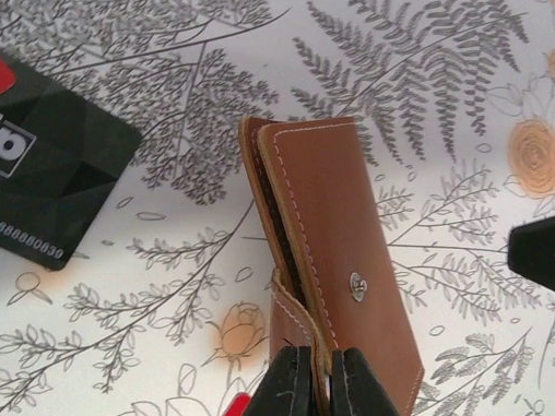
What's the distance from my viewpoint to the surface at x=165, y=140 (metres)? 0.170 metres
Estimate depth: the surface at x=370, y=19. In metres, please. 0.205 metres
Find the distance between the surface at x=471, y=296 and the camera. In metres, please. 0.211 metres
